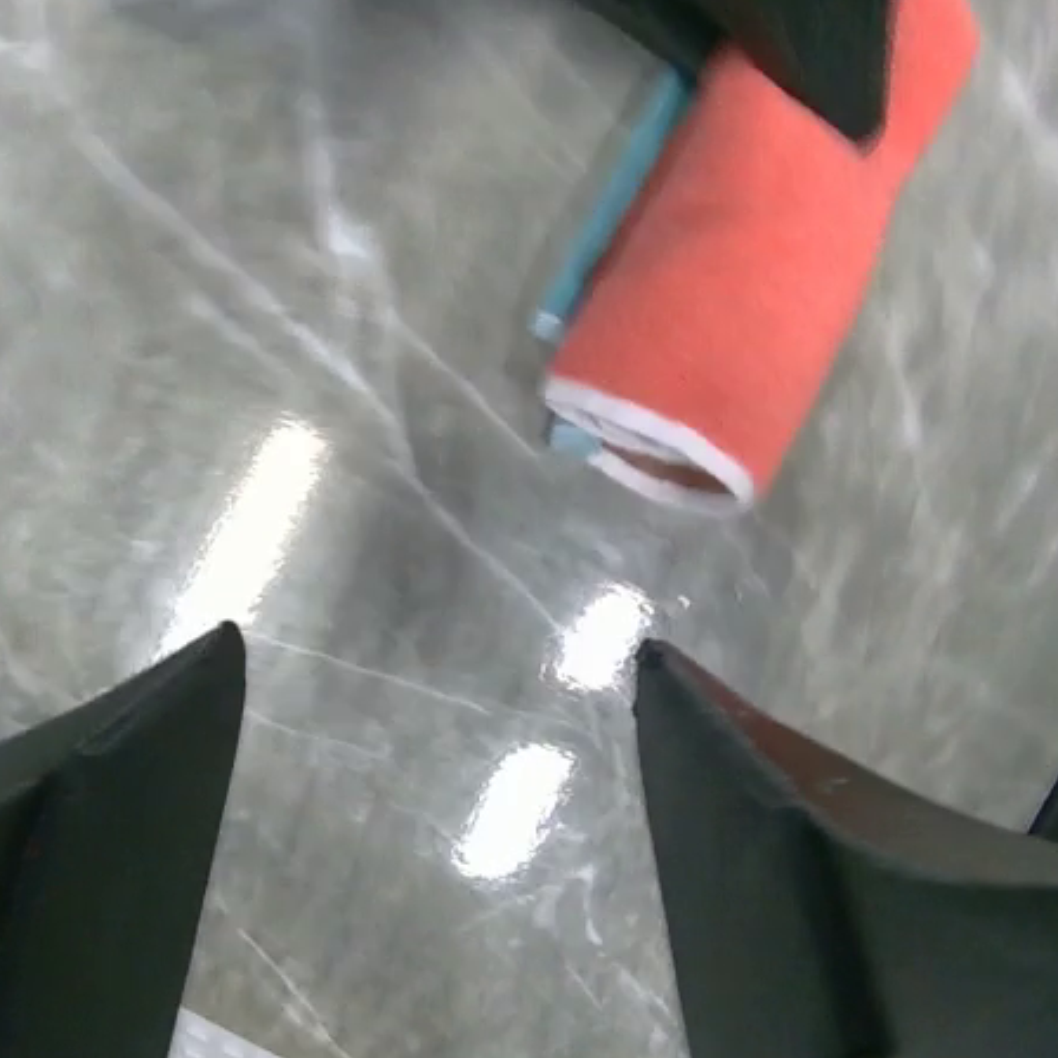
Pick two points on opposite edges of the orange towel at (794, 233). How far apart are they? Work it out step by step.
Actual size ≈ 5.7 cm
Opposite edges: (659, 167), (871, 271)
Apparent size = √((871 - 659)² + (271 - 167)²) = 236 px
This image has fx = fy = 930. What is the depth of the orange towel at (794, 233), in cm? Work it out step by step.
Distance from the camera = focal length × actual size / apparent size = 930 × 5.7 / 236 = 22.5 cm
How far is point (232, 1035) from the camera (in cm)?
27.0
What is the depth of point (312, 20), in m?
0.25
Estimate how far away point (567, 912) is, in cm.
27.3
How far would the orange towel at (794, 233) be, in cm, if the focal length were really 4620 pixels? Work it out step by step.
Distance from the camera = focal length × actual size / apparent size = 4620 × 5.7 / 236 = 111.6 cm
